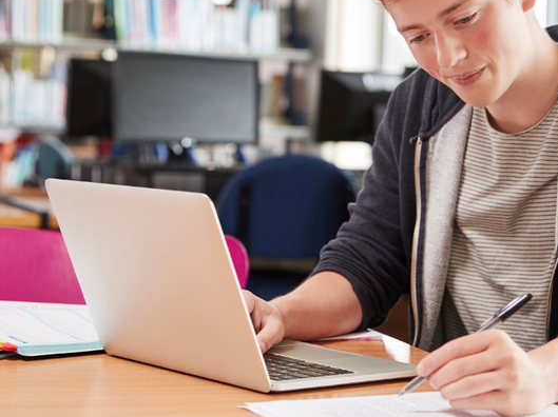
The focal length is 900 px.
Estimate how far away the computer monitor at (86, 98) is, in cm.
410.9
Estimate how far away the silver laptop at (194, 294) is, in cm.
97.6
